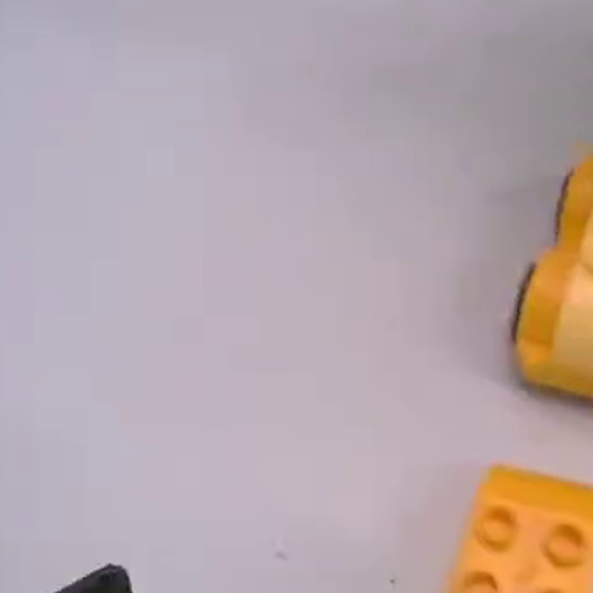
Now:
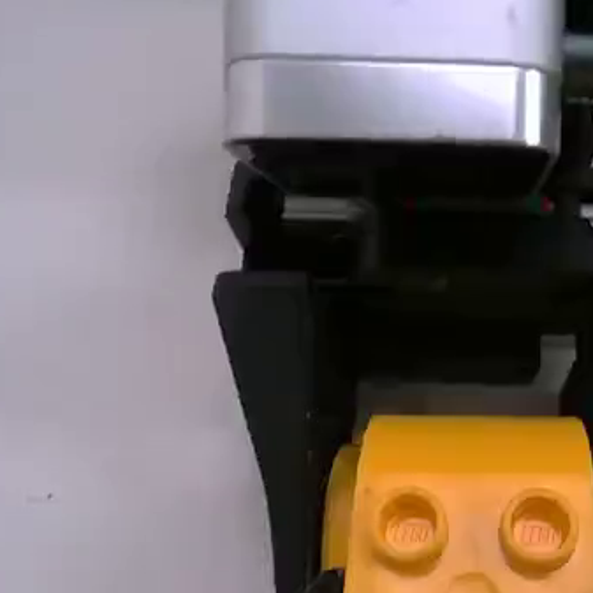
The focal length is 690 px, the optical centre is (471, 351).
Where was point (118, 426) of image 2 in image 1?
[435, 146]
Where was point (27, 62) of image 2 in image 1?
out of view
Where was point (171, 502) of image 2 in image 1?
[467, 190]
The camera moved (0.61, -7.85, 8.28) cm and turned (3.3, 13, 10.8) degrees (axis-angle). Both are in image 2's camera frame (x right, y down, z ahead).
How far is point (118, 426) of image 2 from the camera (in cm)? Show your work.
Match in image 1: (435, 146)
Lens distortion: small
With the camera's turn undone = (435, 146) rotated by (-3.3, -13, -10.8) degrees = (240, 206)
Parallax in y = 206 − 426 = -220 px
Pixels from centre = 206 − 351 = -145 px
Depth = (focal length × move down − pixels from centre × move ahead) ÷ parallax = (690 × (-7.85) − (-145) × 8.28) ÷ (-220) = (-5416.5 − (-1200.6)) ÷ (-220) = -4215.9 ÷ (-220) = 19.2 cm
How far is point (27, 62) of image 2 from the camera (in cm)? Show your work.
Match in image 1: out of view, so can't triangulate
Depth by eye ≈ 30.6 cm
